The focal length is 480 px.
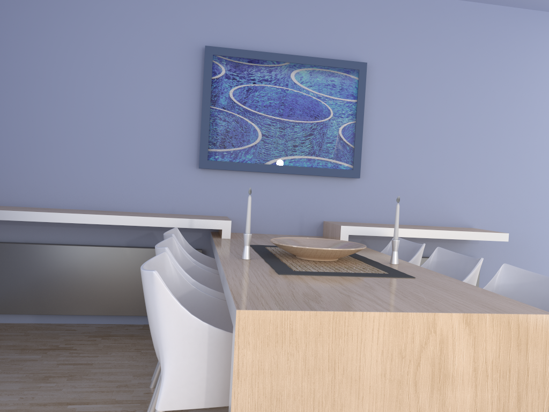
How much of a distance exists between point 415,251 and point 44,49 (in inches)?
115

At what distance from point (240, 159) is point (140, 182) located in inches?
30.0

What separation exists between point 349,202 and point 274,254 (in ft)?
4.70

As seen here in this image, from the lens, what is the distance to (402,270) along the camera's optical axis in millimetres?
2233

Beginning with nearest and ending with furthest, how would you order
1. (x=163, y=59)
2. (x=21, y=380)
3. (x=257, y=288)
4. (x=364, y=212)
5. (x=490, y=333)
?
(x=490, y=333), (x=257, y=288), (x=21, y=380), (x=163, y=59), (x=364, y=212)

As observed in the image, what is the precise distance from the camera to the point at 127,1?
347 cm

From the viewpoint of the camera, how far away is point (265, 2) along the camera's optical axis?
363cm

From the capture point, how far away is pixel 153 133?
11.6 feet

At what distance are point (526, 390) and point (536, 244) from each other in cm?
300

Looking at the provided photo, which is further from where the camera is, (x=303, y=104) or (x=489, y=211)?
(x=489, y=211)

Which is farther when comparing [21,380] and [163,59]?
[163,59]

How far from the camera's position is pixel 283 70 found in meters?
3.60

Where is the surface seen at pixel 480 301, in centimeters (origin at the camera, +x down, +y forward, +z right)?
(33, 162, 70)

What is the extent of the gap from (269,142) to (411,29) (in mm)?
1488

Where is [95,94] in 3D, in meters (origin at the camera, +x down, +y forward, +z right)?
(-0.81, 3.46, -1.30)

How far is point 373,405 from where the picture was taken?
1402 mm

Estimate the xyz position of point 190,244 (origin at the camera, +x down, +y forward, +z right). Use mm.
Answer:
(291, 3609, -637)

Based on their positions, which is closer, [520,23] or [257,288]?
[257,288]

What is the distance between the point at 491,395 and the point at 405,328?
360 mm

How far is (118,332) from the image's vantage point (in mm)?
3338

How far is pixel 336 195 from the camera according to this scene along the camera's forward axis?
378 centimetres

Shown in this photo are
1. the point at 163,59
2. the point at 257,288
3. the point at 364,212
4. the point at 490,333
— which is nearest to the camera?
the point at 490,333

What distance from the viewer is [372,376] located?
55.0 inches
